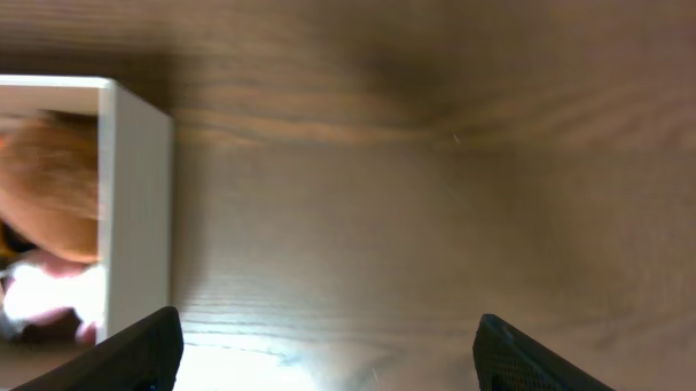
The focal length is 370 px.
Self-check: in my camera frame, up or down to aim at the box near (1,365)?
In the picture, down.
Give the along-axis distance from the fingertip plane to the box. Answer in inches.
Approx. 4.3 in.
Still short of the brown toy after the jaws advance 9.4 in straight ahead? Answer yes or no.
No
